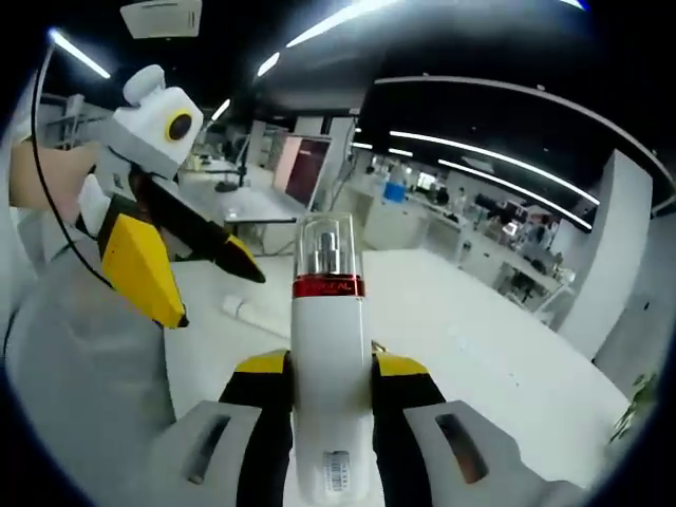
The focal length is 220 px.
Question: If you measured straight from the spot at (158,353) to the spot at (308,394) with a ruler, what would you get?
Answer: 33.1 cm

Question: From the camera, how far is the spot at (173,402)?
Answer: 18.9 cm

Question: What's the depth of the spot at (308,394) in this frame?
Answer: 8.5 cm

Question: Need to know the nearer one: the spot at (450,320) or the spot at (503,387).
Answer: The spot at (503,387)

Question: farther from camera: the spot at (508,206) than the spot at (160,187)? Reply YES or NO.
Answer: YES

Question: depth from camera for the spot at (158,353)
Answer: 25.1 cm

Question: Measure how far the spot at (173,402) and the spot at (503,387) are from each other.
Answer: 61.1 cm

